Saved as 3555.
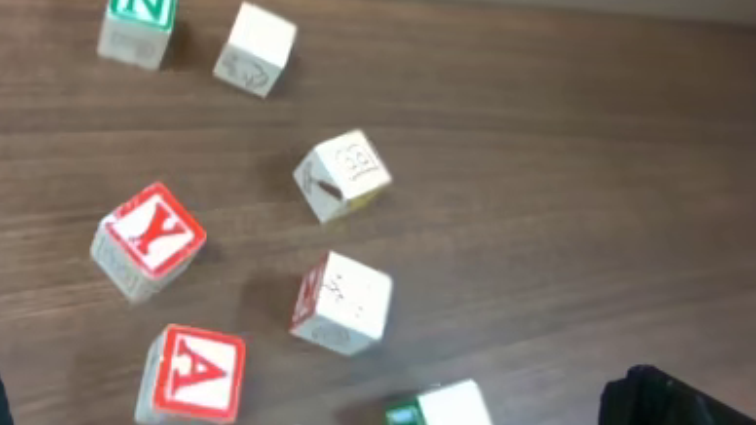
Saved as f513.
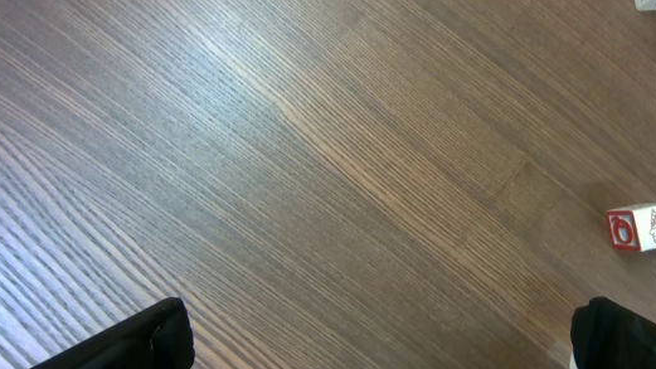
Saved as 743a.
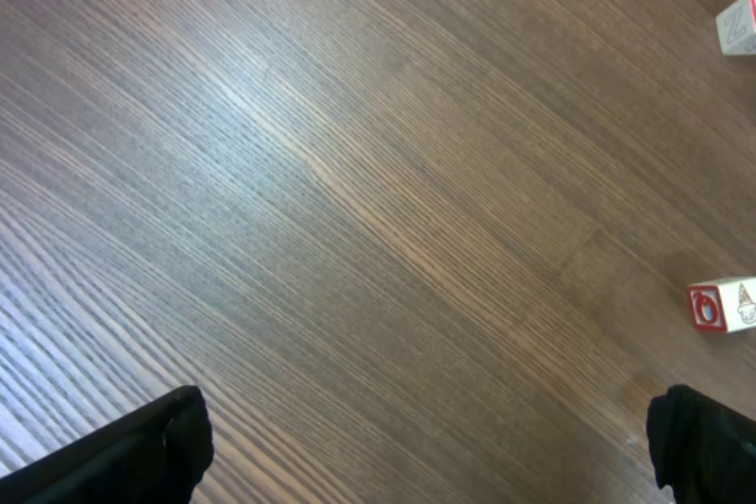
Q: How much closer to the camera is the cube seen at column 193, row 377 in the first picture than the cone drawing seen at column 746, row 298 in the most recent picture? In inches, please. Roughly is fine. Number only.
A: 3
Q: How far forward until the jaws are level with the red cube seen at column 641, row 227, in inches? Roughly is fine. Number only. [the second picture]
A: 7
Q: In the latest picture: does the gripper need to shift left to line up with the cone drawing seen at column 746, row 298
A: no
